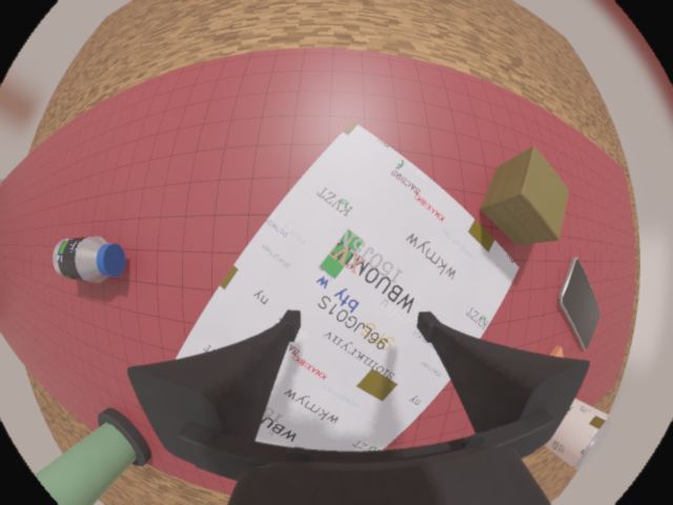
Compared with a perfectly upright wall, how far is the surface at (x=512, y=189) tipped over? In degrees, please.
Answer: 0
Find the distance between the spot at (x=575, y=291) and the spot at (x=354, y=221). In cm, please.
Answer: 29
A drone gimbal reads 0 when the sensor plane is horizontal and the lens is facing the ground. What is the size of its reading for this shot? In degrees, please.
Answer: 4
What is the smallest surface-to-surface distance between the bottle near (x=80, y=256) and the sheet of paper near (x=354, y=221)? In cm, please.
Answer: 9
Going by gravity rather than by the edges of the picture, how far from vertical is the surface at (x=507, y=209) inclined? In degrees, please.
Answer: 0
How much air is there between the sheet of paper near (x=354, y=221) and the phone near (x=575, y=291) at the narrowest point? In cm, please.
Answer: 9
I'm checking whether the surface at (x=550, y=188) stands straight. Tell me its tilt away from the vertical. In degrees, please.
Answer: 90
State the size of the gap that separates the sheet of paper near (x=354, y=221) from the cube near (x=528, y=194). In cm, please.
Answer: 1
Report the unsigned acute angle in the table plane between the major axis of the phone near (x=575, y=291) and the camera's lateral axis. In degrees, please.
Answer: 39
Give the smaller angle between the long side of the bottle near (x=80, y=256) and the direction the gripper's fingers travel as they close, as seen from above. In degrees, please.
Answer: 1
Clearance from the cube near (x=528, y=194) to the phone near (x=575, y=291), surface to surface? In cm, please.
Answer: 10
